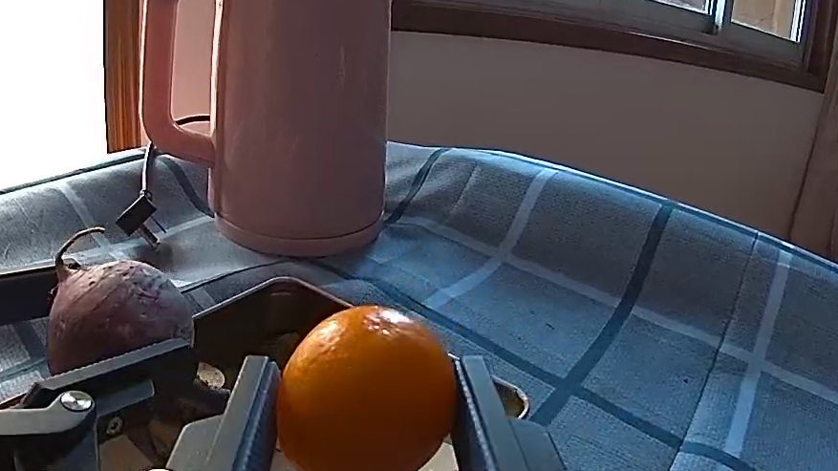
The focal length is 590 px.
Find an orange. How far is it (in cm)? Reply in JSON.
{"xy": [365, 393], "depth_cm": 10.3}
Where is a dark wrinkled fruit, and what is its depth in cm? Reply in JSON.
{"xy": [116, 307], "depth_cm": 15.5}
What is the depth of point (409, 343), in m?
0.109
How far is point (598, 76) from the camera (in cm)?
135.4
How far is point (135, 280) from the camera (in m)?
0.164
